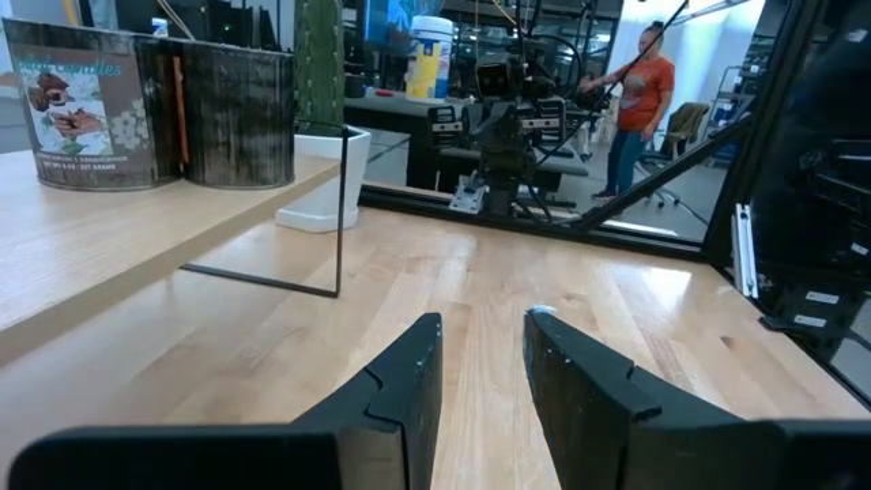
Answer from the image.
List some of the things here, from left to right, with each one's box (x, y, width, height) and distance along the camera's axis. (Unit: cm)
- wooden shelf: [0, 151, 339, 214], 18.4 cm
- white plant pot: [275, 128, 97, 105], 62.8 cm
- green cactus: [294, 0, 50, 125], 56.6 cm

